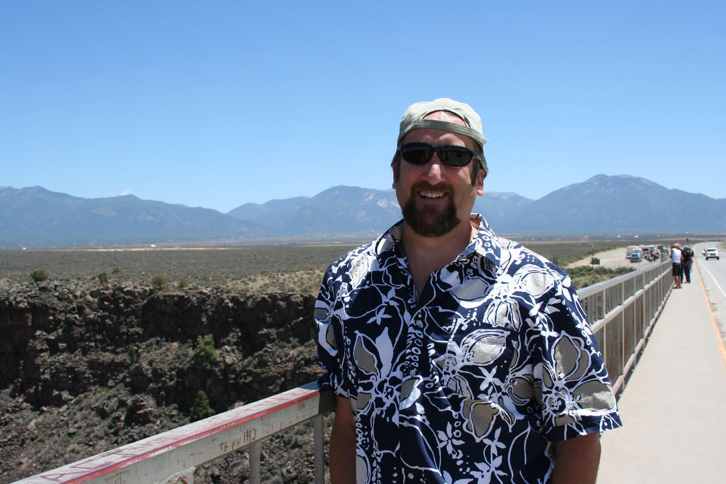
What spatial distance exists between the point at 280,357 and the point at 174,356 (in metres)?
5.68

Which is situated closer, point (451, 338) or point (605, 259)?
point (451, 338)

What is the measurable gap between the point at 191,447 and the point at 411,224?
105cm

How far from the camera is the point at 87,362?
24.5m

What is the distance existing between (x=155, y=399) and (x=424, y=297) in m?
23.7

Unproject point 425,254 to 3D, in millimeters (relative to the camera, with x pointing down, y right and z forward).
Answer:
(50, 242, 1956)

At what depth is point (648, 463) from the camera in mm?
4293

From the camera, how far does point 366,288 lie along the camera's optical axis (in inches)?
72.9

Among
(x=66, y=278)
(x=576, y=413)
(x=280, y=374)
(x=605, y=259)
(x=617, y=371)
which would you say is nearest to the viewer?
(x=576, y=413)

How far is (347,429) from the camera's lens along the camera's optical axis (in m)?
1.96

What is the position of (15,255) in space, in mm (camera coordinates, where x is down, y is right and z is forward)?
(1871, -49481, 71875)

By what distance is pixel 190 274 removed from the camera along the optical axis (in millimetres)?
38062

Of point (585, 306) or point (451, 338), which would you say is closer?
point (451, 338)

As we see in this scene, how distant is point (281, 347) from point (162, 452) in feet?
70.9

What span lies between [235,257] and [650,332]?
58587 millimetres

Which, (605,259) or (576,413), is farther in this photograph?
(605,259)

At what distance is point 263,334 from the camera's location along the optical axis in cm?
2303

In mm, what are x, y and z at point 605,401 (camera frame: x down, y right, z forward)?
(498, 755, 1568)

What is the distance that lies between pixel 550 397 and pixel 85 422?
25.0 metres

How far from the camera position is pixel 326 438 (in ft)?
51.5

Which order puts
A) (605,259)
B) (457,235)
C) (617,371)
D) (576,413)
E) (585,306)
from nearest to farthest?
(576,413) < (457,235) < (585,306) < (617,371) < (605,259)

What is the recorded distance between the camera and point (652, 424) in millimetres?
5105

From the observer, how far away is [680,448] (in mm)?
4562
